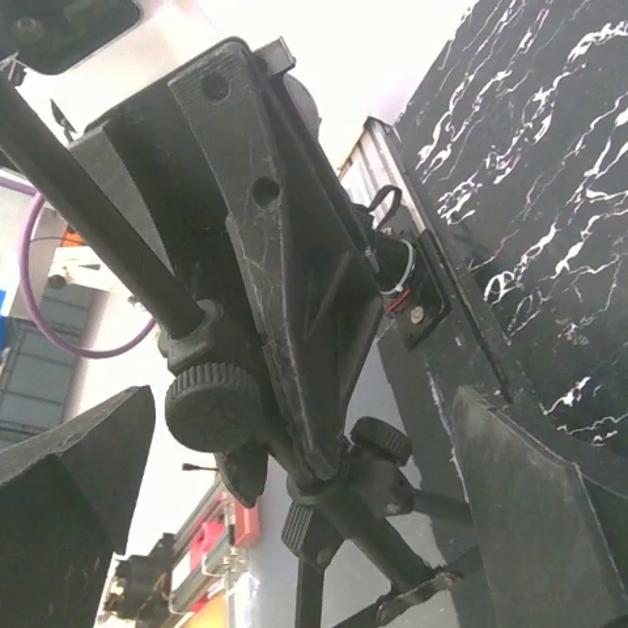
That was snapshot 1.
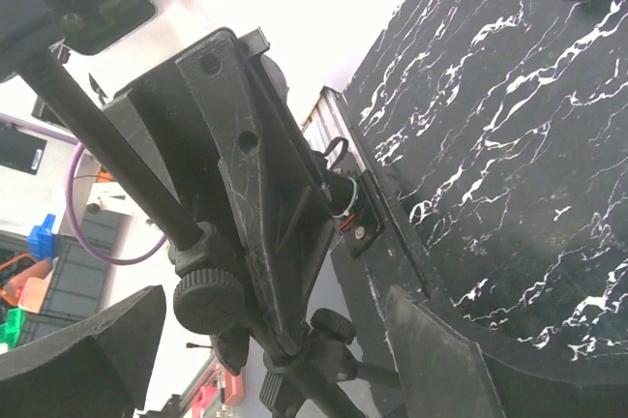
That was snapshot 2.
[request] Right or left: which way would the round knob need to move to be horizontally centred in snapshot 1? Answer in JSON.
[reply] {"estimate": "right"}
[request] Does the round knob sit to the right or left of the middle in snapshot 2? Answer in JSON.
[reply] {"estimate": "left"}
